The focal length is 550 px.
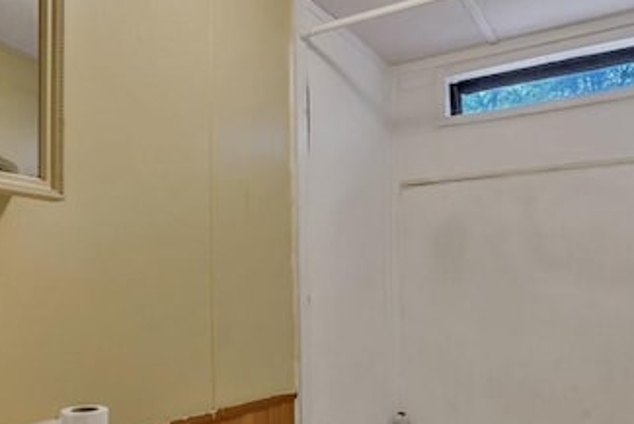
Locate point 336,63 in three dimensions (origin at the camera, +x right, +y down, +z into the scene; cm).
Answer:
(7, -59, 237)

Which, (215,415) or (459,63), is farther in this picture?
(459,63)

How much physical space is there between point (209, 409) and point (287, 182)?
0.84 m

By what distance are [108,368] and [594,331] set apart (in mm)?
1958

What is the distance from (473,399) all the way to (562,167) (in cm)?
109

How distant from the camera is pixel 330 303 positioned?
7.13 feet

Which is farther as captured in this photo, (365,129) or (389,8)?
(365,129)

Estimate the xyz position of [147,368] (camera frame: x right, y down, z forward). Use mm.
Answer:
(-434, 399, 1332)

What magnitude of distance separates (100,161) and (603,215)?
6.54 feet

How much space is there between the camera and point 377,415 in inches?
96.5

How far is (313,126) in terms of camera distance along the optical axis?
2.17 m

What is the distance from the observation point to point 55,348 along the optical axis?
1125 millimetres

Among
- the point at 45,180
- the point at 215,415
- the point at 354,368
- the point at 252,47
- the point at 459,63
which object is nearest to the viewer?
the point at 45,180

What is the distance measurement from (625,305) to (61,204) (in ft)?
7.00

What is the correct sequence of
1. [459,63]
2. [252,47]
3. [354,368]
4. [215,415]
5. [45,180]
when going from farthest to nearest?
[459,63] > [354,368] > [252,47] > [215,415] > [45,180]

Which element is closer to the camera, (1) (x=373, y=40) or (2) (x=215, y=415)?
(2) (x=215, y=415)

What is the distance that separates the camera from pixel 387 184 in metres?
2.74

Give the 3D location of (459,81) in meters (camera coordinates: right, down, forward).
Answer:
(0.66, -0.60, 2.76)

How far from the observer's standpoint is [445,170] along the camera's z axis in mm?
2673

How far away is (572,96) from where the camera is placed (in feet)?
8.12

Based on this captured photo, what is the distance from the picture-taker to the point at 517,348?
7.96 ft

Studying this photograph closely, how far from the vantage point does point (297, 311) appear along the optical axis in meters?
1.95

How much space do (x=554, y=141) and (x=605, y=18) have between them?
1.67ft
